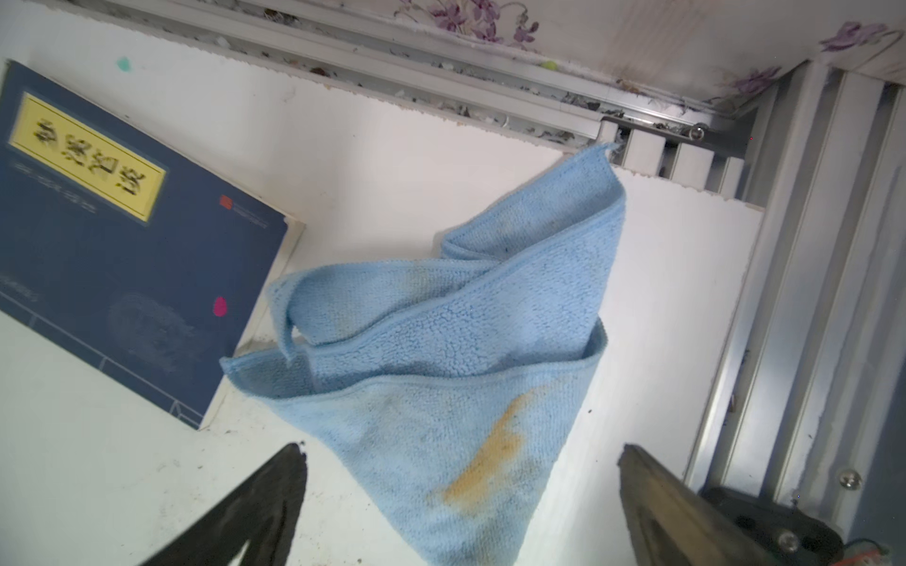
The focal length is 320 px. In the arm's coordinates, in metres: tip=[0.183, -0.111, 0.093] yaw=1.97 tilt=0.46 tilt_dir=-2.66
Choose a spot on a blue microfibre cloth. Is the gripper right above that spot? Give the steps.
Blue microfibre cloth: at (435, 374)
Where the gripper would land: (461, 393)
Error right in the picture ≈ -0.012 m
Error up in the picture ≈ 0.007 m
Picture right, in the arm's axes = (cos(yaw), sin(yaw)) = (cos(1.97), sin(1.97)) = (-0.389, 0.921)
Picture up, in the arm's axes = (-sin(yaw), cos(yaw)) = (-0.921, -0.389)
Move = error right · picture right + error up · picture up = -0.012 · (-0.389, 0.921) + 0.007 · (-0.921, -0.389) = (-0.002, -0.014) m
Goal = tip + move = (0.183, -0.111) + (-0.002, -0.014) = (0.181, -0.125) m
Length of the move = √((-0.002)² + (-0.014)²) = 0.014 m
Lined up (within 0.02 m)? 0.014 < 0.02, so yes
